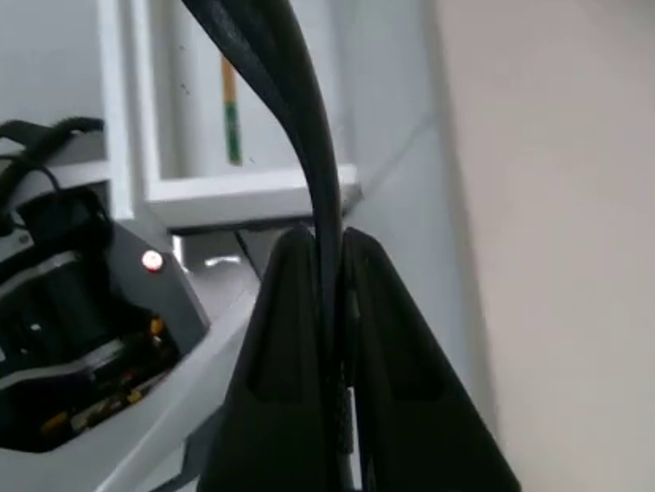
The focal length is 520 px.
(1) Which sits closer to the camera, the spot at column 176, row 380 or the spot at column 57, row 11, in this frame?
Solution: spot at column 176, row 380
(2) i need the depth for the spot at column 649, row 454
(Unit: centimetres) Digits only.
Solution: 16.3
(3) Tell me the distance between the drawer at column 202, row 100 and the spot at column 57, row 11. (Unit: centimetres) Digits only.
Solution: 58.0
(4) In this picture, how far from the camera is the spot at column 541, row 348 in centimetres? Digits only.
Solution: 16.3
